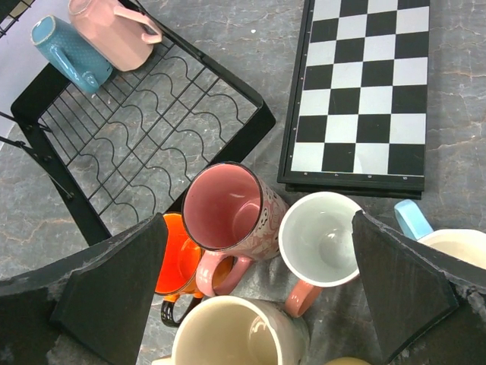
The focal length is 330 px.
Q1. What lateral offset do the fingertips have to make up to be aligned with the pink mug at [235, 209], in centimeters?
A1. 3.0 cm left.

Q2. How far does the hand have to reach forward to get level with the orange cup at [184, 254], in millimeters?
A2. Around 107 mm.

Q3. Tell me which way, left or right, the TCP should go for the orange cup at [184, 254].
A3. Left.

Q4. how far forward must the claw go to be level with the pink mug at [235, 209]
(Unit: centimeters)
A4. Around 14.5 cm.

